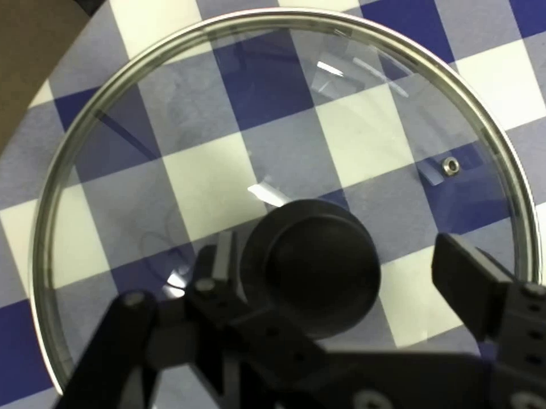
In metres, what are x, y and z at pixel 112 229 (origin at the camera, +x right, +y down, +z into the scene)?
(-0.078, 0.012, 0.198)

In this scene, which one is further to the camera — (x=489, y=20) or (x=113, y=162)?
(x=489, y=20)

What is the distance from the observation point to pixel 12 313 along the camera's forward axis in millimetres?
193

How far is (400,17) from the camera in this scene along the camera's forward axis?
0.220 m

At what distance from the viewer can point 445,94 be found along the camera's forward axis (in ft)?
0.727

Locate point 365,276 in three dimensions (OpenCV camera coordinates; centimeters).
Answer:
(3.5, 2.7, 15.9)

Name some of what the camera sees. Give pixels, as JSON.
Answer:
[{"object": "glass lid", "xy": [211, 171]}]

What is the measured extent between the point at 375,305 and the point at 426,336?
1.25 inches

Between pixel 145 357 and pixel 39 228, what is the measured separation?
13.0 centimetres

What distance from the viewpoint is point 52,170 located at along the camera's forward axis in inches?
7.60

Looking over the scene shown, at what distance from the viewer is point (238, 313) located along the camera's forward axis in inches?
4.16

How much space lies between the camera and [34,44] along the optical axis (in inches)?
35.04

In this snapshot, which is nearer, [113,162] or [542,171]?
[113,162]

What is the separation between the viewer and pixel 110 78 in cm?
19.7

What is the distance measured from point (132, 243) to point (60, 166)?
5.0 cm

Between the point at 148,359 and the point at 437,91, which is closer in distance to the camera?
the point at 148,359

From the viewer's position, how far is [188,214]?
20.3 cm

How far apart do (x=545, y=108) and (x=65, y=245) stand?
0.847 ft
